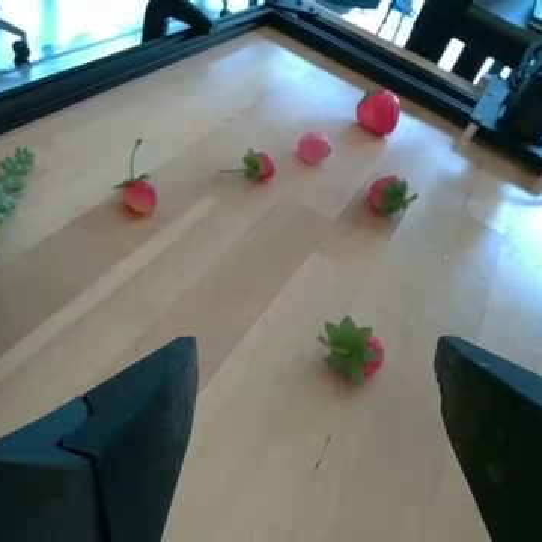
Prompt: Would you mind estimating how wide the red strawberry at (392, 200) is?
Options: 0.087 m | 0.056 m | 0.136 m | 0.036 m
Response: 0.036 m

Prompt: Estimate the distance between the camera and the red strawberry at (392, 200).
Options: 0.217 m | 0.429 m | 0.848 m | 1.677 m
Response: 0.429 m

